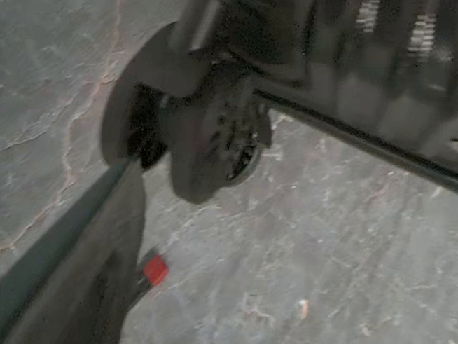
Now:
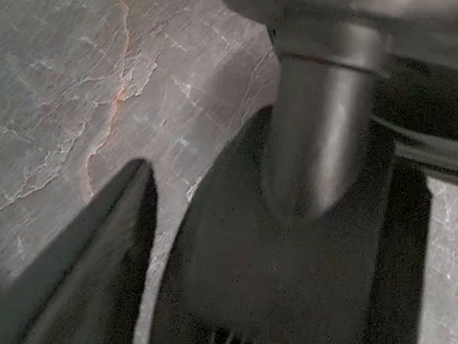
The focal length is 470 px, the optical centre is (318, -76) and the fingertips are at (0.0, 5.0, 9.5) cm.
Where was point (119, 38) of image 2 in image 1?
[110, 37]
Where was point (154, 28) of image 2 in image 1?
[136, 33]
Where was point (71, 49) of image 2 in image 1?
[74, 41]
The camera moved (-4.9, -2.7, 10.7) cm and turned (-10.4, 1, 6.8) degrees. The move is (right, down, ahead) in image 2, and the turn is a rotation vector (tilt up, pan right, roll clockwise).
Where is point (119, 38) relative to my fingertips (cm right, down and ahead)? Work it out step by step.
In image 1: (110, 37)
Lens distortion: small
With the camera's turn undone = (110, 37) rotated by (10.4, -1, -6.8) degrees = (116, -26)
Shift in y = -26 − 38 = -64 px
Pixels from centre = -26 − (-76) = 50 px
Depth = (focal length × move down − pixels from centre × move ahead) ÷ shift = (470 × (-2.7) − 50 × 10.7) ÷ (-64) = (-1269 − 535) ÷ (-64) = -1804 ÷ (-64) = 28.2 cm
Right of the camera ≈ -12.0 cm
Down from the camera ≈ 6.4 cm
Offset = (right, down, depth) − fingertips = (-12.0, 6.4, 28.2) − (0.0, 5.0, 9.5) = (-12.0, 1.4, 18.7) cm
Between the fingers? no
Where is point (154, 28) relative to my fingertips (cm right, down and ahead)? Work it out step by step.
In image 1: (136, 33)
Lens distortion: small
With the camera's turn undone = (136, 33) rotated by (10.4, -1, -6.8) degrees = (141, -33)
Shift in y = -33 − 28 = -61 px
Pixels from centre = -33 − (-76) = 43 px
Depth = (focal length × move down − pixels from centre × move ahead) ÷ shift = (470 × (-2.7) − 43 × 10.7) ÷ (-61) = (-1269 − 460.1) ÷ (-61) = -1729.1 ÷ (-61) = 28.3 cm
Right of the camera ≈ -10.0 cm
Down from the camera ≈ 5.9 cm
Offset = (right, down, depth) − fingertips = (-10.0, 5.9, 28.3) − (0.0, 5.0, 9.5) = (-10.0, 0.9, 18.8) cm
Between the fingers? no
